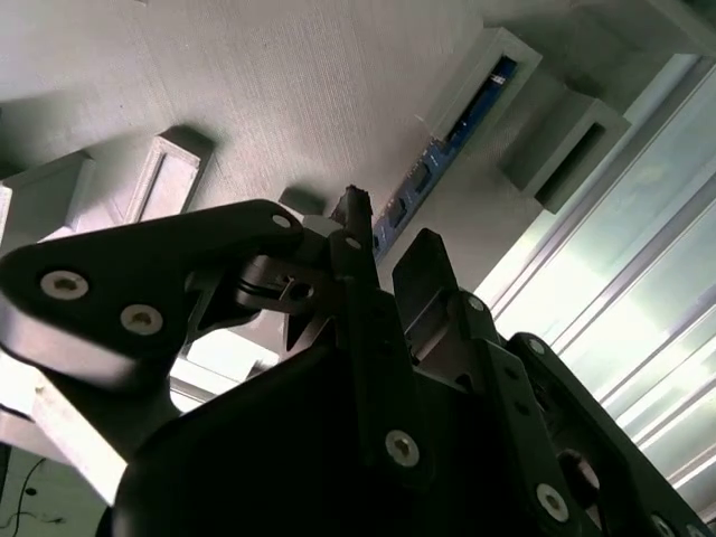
### Which is at a greater distance from the camera, point (638, 344) or point (351, 44)?
1) point (638, 344)
2) point (351, 44)
1

### what's the gap in depth from point (294, 141) to point (572, 274)
1) 5.5 centimeters
2) 10.5 centimeters
3) 2.9 centimeters
4) 1.6 centimeters
3

### Depth reading at point (339, 104)?
1) 33.5 centimeters
2) 15.5 centimeters
2

### Give the depth of point (161, 200) relative to the camera.
1) 16.4 centimeters
2) 8.2 centimeters
1

### How far is point (482, 222) from me, looking through this camera?
1) 9.1 centimeters
2) 17.5 centimeters
2

